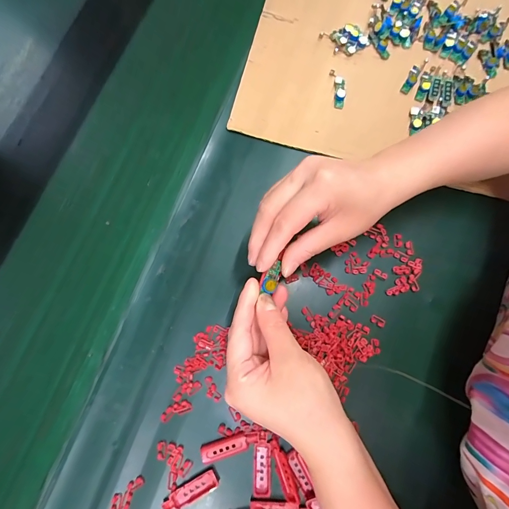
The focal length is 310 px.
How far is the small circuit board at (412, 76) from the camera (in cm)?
38.3
